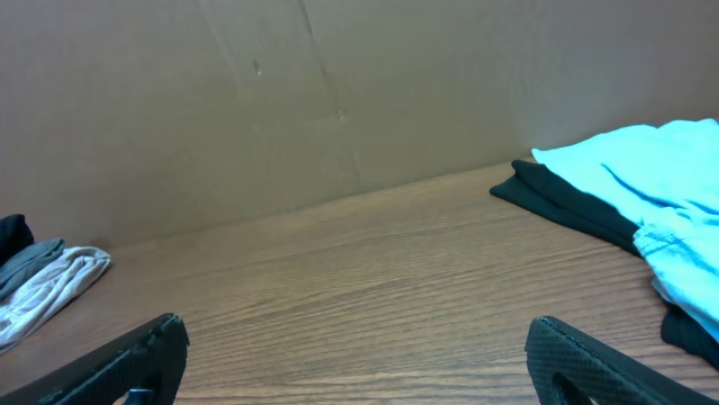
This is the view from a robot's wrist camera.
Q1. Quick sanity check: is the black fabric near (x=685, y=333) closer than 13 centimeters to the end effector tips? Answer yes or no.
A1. no

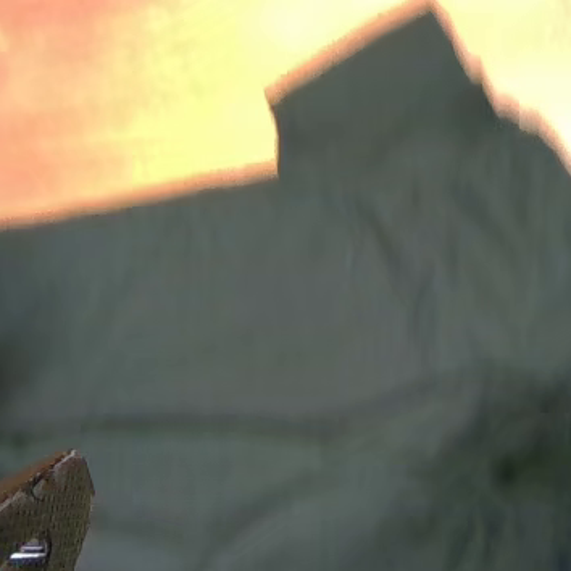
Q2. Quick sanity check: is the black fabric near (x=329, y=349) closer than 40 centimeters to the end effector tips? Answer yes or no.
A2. yes

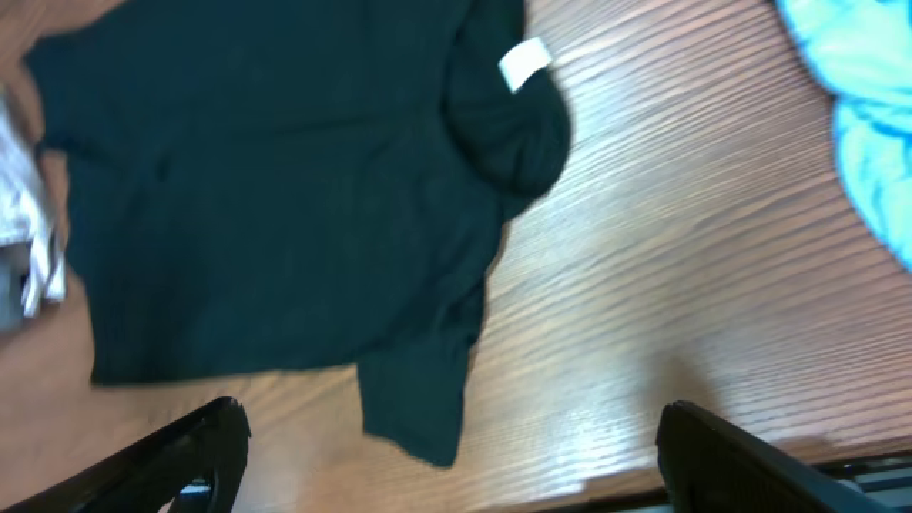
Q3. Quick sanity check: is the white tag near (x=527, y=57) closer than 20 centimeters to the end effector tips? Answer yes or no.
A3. no

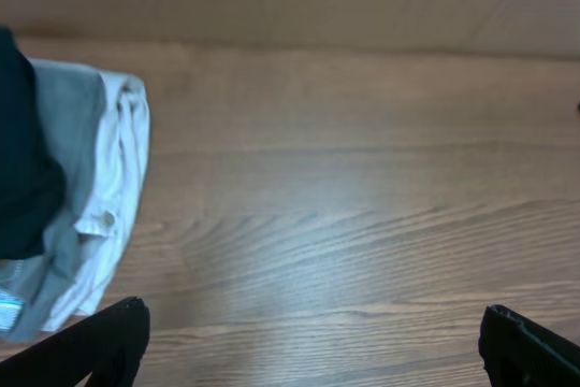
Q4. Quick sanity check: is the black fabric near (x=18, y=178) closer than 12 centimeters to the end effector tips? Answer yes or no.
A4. no

